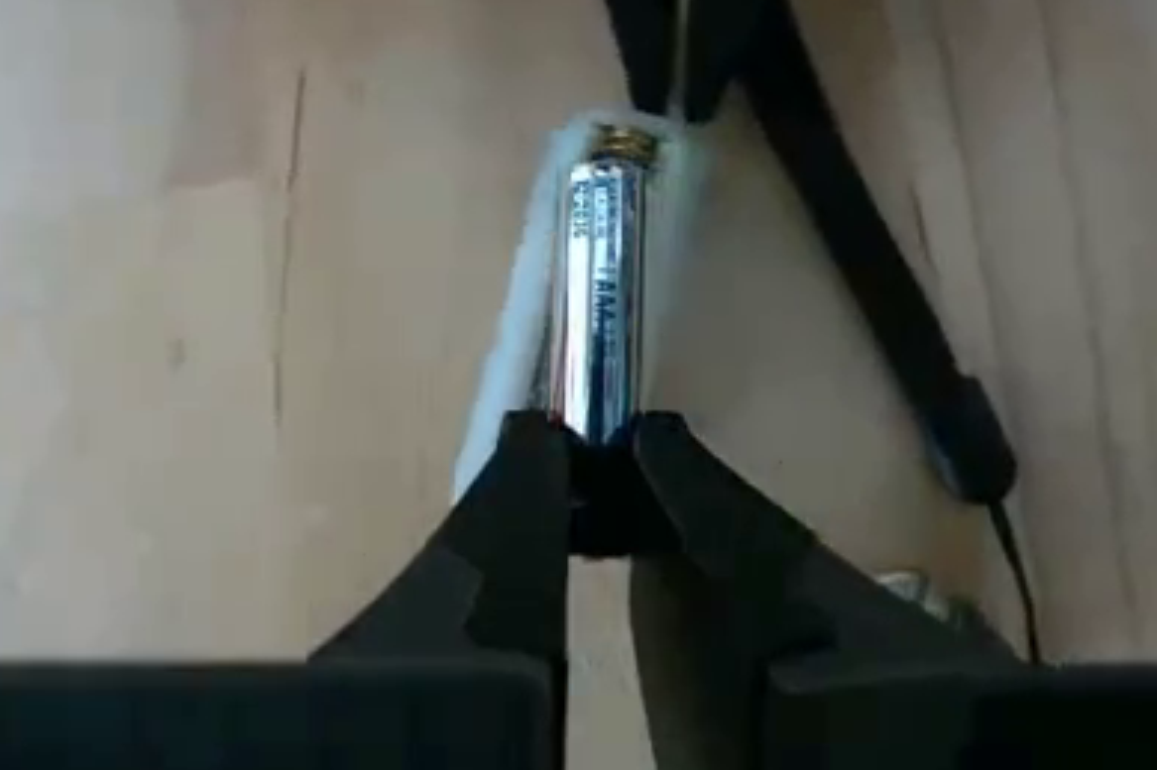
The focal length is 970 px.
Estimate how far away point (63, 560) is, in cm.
13.4
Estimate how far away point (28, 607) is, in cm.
13.3
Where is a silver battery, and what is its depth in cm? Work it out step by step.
Pixel: (587, 370)
Opposite edges: (553, 279), (642, 286)
Apparent size = sqrt((642 - 553)^2 + (286 - 279)^2) = 89 px
Physical size: about 1.0 cm
Distance from the camera = focal length * physical size / apparent size = 970 * 1.0 / 89 = 10.9 cm
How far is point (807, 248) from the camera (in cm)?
13.7
